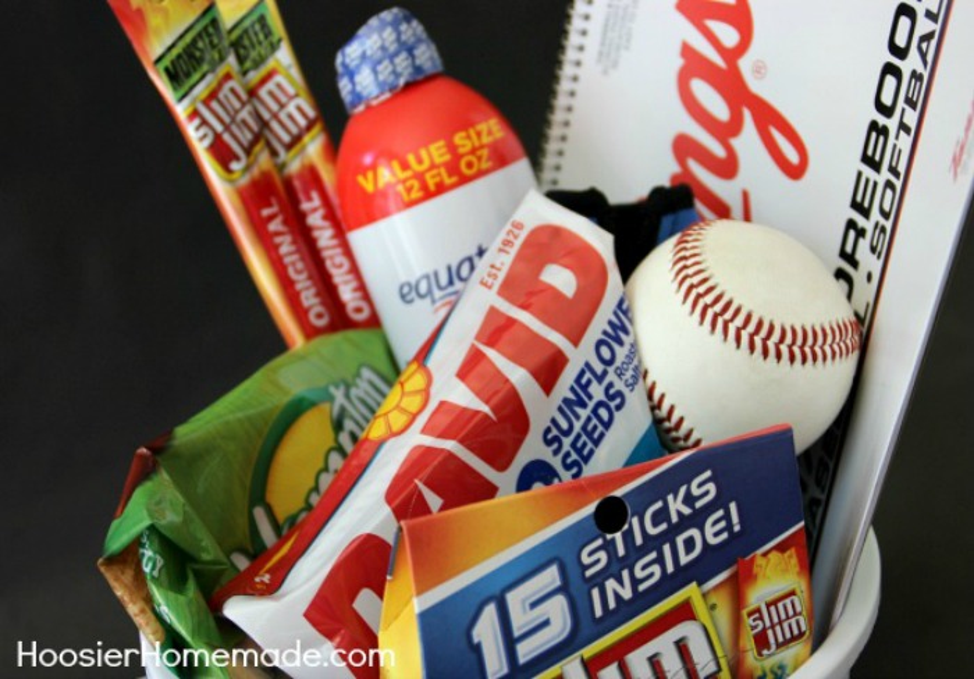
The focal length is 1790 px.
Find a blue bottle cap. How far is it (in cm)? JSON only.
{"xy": [384, 57], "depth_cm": 61.4}
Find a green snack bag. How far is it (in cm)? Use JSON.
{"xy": [238, 486], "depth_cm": 58.2}
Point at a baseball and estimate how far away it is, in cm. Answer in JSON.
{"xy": [740, 334], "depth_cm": 53.3}
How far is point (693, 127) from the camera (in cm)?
65.0
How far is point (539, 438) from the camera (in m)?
0.538
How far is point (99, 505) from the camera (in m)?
0.823
